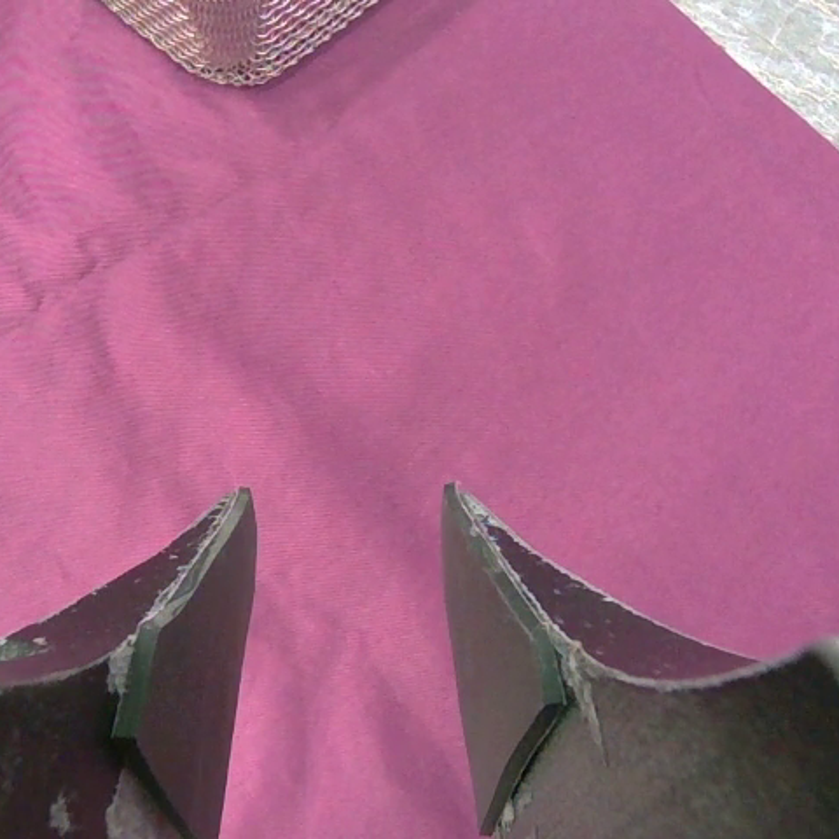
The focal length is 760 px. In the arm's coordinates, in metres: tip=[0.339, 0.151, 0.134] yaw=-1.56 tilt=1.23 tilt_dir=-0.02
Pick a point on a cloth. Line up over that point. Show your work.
Cloth: pixel (495, 261)
Where the gripper would land: (319, 584)
Error right in the image ≈ 0.069 m
Error up in the image ≈ 0.130 m
Image right, in the arm's axes = (cos(yaw), sin(yaw)) = (cos(-1.56), sin(-1.56)) = (0.011, -1.000)
Image up, in the arm's axes = (-sin(yaw), cos(yaw)) = (1.000, 0.011)
Move = error right · image right + error up · image up = 0.069 · (0.011, -1.000) + 0.130 · (1.000, 0.011) = (0.131, -0.068) m
New position = tip + move = (0.339, 0.151) + (0.131, -0.068) = (0.470, 0.083) m
Distance to move = √(0.131² + (-0.068)²) = 0.148 m
Already lined up (within 0.02 m)? 0.148 ≥ 0.02, so no
